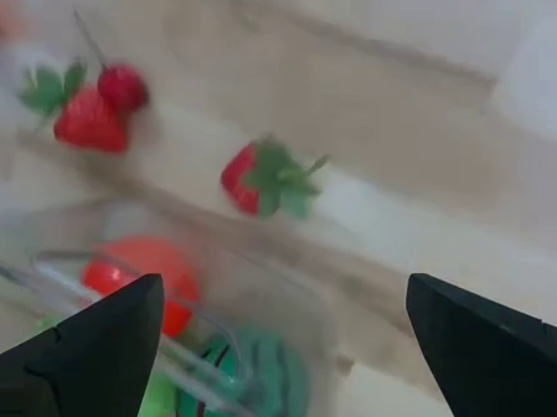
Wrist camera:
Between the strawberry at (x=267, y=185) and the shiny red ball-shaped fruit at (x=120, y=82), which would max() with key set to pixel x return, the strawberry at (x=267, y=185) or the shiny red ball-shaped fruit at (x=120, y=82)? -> the strawberry
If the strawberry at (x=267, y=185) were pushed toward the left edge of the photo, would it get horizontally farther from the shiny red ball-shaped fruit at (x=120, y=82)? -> no
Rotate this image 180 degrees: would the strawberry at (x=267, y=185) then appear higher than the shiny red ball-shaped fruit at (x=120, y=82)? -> yes
